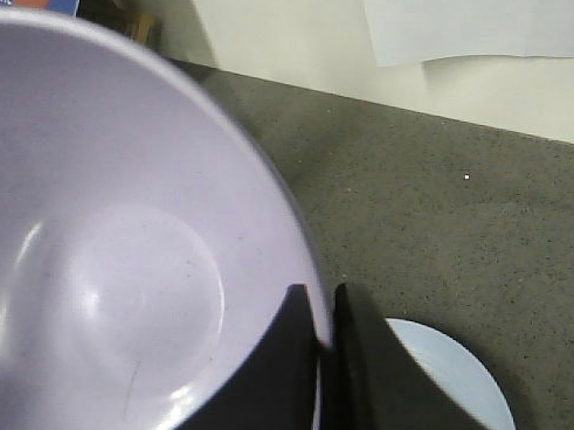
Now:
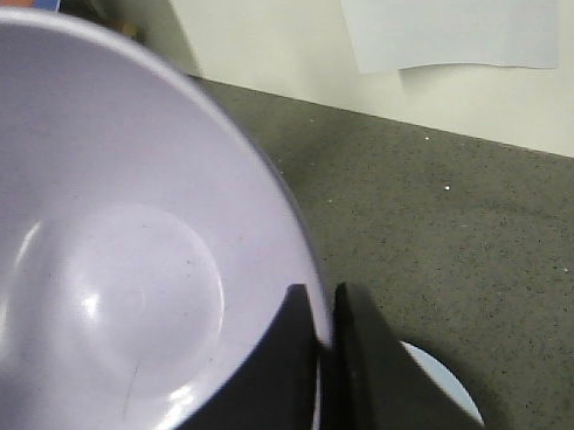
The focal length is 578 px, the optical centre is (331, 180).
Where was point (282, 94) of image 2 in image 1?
[299, 85]
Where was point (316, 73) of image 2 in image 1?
[334, 63]
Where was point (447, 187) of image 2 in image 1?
[466, 176]
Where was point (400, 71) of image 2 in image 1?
[421, 64]
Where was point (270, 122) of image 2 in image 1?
[287, 112]
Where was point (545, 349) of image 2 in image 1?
[567, 335]
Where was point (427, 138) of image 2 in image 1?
[446, 128]
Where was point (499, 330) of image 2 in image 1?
[521, 316]
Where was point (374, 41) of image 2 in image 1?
[396, 30]
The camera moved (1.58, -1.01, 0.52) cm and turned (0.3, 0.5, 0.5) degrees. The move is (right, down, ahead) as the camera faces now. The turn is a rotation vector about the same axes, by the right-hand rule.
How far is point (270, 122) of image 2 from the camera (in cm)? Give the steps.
Same point in image 1: (287, 112)
Lens distortion: small
Without the rotation = (287, 112) rotated by (-0.3, -0.5, -0.5) degrees = (281, 115)
Disparity in x = 281 - 270 = 11 px
Pixels from centre = 281 - 331 = -50 px
Depth = (focal length × move right - pixels from centre × move ahead) / disparity = (578 × 1.58 - (-50) × 0.52) / 11 = (913.24 - (-26)) / 11 = 939.24 / 11 = 85.4 cm
